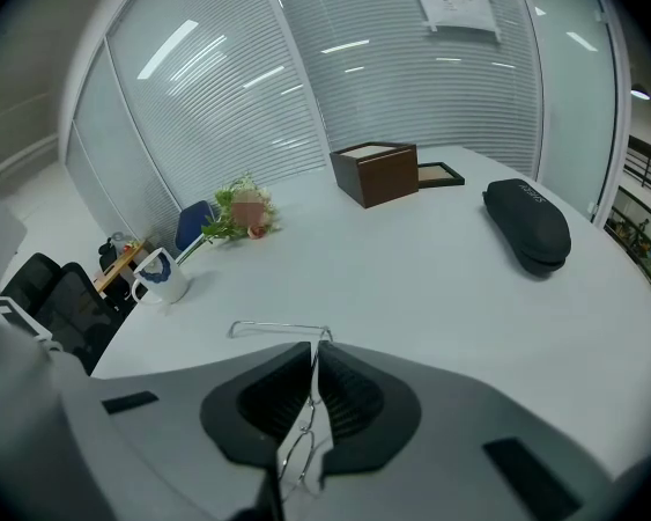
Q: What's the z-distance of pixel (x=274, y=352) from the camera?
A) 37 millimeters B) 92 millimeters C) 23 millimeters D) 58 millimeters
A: B
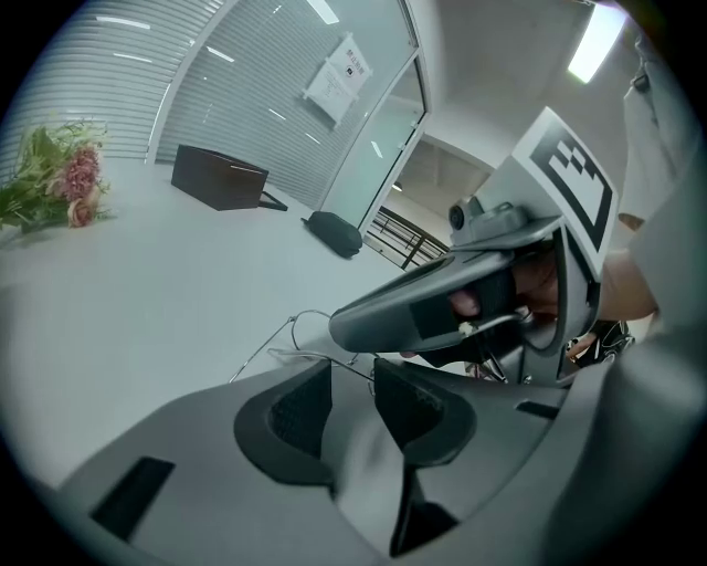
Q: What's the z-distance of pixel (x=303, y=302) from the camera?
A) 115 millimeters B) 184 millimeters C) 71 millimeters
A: B
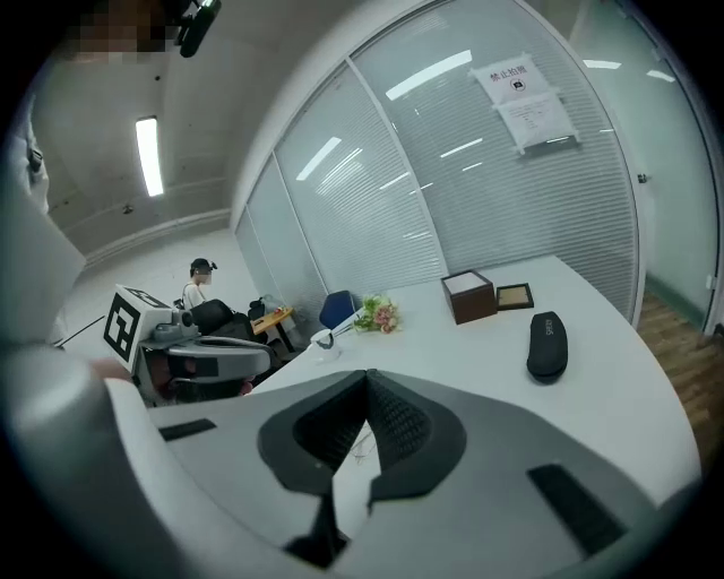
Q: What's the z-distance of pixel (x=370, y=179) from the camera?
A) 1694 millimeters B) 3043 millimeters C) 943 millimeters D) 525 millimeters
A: C
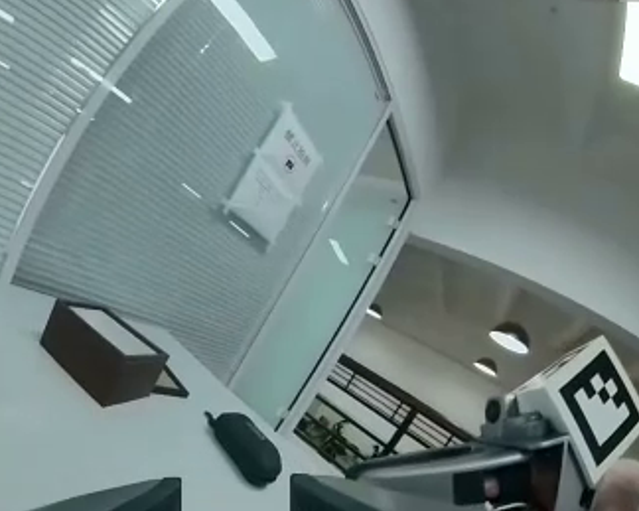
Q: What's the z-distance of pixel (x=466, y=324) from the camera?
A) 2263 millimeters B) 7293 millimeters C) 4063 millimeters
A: C
